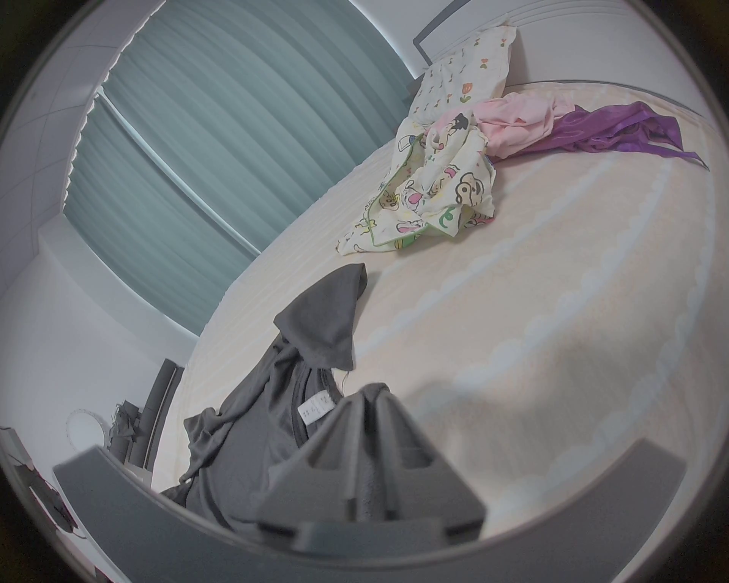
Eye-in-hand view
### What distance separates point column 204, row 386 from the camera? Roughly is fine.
44 centimeters

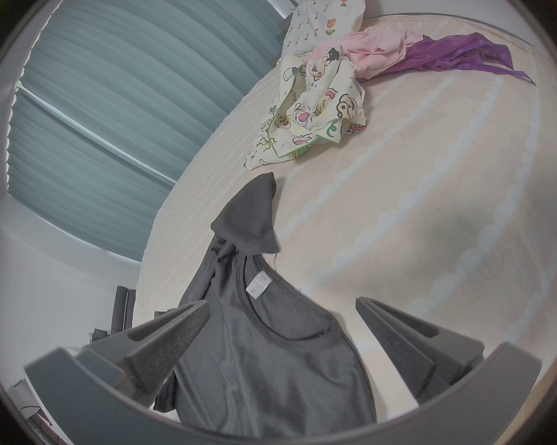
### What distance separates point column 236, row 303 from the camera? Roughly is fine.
20 centimeters

